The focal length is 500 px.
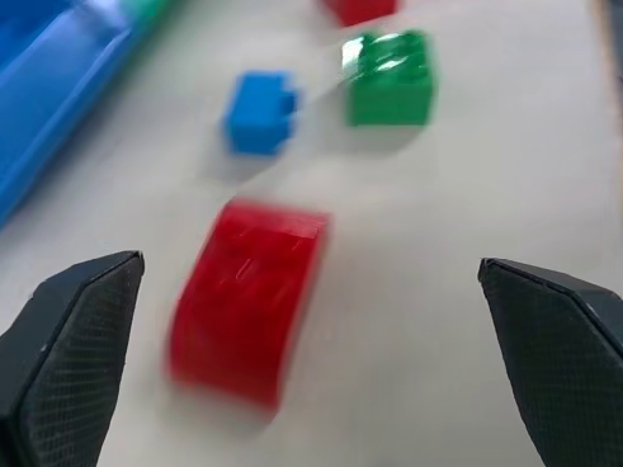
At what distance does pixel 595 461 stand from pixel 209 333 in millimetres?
88

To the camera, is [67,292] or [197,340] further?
[197,340]

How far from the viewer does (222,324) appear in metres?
0.129

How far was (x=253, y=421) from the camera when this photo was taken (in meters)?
0.127

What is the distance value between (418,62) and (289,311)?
0.366 feet

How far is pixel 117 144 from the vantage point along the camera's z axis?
7.86 inches

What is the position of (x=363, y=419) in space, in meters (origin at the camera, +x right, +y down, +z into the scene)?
(0.013, 0.046, 0.124)

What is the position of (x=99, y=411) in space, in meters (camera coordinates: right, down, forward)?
(-0.033, 0.028, 0.075)

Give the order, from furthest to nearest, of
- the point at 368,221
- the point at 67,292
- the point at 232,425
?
the point at 368,221
the point at 232,425
the point at 67,292

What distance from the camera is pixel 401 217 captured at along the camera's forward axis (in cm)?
16.4

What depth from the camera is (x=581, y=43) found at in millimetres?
209

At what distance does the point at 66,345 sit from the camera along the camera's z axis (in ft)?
0.214

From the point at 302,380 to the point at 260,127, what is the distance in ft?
0.308

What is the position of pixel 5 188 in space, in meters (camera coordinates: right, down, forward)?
(-0.097, -0.014, 0.152)

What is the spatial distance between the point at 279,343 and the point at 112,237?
0.078m

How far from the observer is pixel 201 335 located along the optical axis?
130 millimetres

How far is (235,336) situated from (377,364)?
3.8 cm

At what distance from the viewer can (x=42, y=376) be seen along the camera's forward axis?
0.195 ft

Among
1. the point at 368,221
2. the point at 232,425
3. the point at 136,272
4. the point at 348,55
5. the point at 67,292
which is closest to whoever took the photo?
the point at 67,292

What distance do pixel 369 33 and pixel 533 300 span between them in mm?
145

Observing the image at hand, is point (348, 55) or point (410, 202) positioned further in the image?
point (348, 55)

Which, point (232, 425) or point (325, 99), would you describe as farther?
point (325, 99)

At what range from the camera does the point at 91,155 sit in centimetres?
19.6
